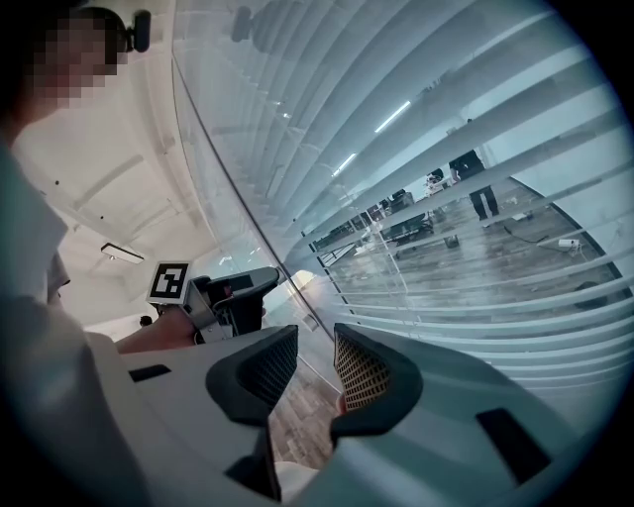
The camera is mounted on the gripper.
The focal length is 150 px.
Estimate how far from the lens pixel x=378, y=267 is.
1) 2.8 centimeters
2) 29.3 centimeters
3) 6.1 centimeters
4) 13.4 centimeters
4
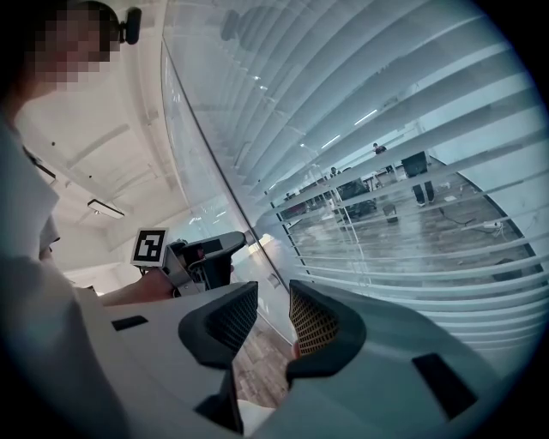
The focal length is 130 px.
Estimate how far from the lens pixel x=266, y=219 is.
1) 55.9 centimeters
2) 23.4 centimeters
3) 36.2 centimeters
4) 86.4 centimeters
2
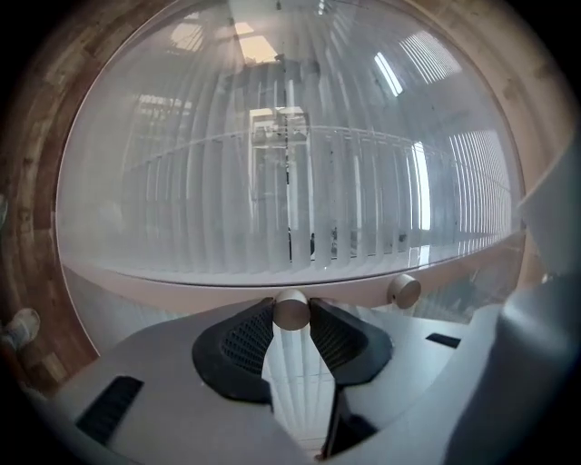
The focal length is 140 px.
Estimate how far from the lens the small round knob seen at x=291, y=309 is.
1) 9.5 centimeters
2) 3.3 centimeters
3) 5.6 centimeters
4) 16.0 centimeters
1
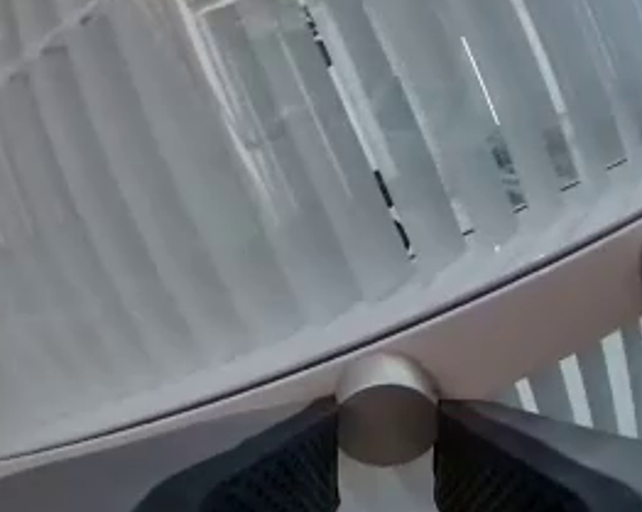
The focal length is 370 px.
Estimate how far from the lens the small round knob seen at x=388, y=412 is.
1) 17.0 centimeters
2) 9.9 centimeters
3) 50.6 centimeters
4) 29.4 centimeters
2
